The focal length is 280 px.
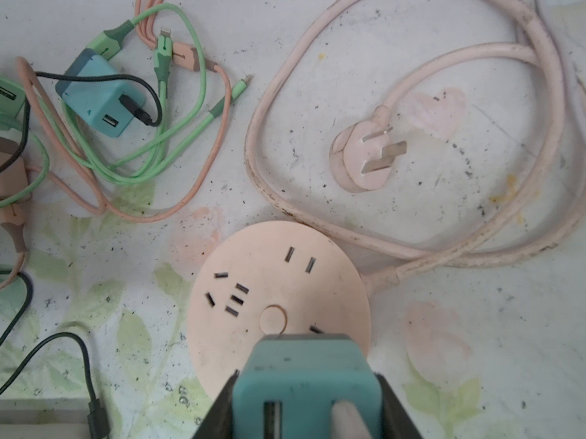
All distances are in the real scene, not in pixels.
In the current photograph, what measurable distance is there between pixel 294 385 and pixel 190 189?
0.525ft

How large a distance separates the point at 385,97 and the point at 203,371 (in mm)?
189

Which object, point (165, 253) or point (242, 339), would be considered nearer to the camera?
point (242, 339)

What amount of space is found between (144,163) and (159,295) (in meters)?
0.088

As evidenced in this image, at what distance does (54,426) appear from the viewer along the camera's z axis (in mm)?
189

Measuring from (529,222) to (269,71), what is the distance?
0.191 m

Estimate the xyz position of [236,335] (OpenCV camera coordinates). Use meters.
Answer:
(-0.029, 0.058, 0.150)

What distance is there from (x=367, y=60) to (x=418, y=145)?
0.067 meters

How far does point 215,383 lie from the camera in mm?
148

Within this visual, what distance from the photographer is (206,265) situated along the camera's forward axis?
162 mm

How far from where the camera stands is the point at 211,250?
0.194 metres

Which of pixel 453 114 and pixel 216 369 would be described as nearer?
pixel 216 369

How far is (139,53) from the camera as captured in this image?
24.2cm

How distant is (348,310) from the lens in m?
0.139

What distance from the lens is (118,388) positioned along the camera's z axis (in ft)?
0.629

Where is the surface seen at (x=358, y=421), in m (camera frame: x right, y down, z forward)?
(0.016, 0.045, 0.064)

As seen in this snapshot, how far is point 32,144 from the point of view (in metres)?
0.252

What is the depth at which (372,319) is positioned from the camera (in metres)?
0.162

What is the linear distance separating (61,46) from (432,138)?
31.8 centimetres

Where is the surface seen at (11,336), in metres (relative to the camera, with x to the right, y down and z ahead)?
(-0.212, 0.083, 0.220)

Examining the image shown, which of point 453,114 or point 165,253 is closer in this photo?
point 453,114

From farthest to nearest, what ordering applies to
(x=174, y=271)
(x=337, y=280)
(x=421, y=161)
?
(x=174, y=271) → (x=421, y=161) → (x=337, y=280)

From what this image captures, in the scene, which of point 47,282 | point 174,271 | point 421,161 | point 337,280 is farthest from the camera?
point 47,282
